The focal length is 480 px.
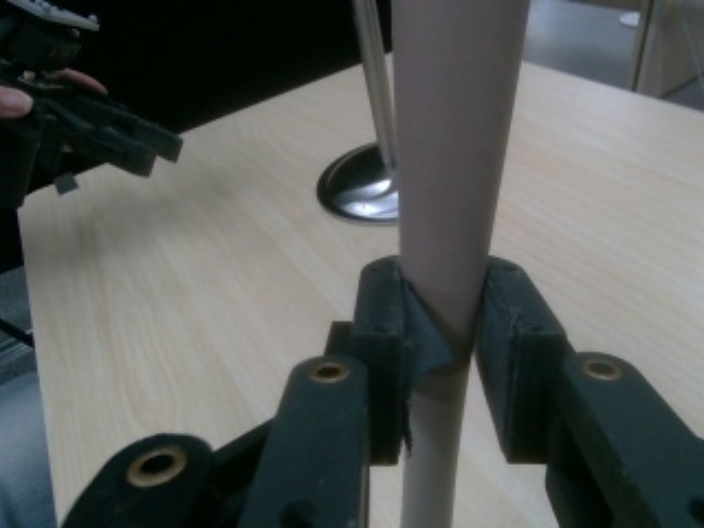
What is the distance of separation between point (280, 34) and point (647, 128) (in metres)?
0.887

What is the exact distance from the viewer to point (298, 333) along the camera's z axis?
0.330 meters

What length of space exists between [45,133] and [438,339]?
35.8 cm

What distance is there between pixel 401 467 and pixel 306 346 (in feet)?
0.343

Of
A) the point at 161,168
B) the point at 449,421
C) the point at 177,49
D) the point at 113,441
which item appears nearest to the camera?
the point at 449,421

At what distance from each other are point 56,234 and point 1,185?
85 millimetres

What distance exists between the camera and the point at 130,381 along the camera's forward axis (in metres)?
0.327

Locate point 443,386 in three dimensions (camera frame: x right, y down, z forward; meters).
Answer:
(0.019, 0.025, 0.096)

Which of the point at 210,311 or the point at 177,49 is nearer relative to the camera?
the point at 210,311

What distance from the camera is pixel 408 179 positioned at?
7.4cm

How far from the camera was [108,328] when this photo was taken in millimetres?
369

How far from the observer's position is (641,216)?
347 mm

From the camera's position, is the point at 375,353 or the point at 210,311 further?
the point at 210,311

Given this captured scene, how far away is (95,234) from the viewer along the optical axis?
47.0 cm

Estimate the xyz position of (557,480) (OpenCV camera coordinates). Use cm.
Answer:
(3.1, 3.3, 7.0)

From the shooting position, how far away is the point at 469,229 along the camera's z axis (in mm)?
75

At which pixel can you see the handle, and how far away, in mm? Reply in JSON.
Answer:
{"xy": [458, 133], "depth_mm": 66}

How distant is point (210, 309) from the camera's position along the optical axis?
1.194 ft
